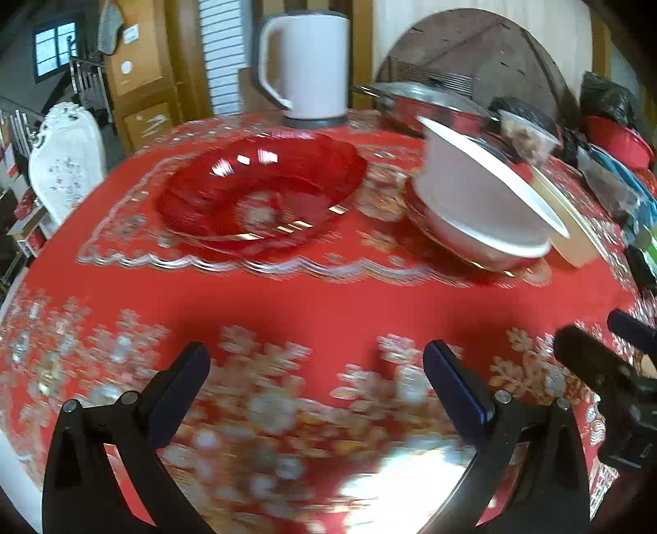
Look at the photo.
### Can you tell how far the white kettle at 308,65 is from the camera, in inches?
Depth: 13.5 inches.

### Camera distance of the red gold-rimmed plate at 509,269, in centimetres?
The camera is 15.5 centimetres from the red gold-rimmed plate at 509,269.

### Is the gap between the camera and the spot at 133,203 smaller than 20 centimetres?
no

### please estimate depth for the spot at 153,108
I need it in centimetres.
78.0 centimetres.

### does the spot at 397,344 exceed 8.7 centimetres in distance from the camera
yes

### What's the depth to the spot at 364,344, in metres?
Maybe 0.151 metres.

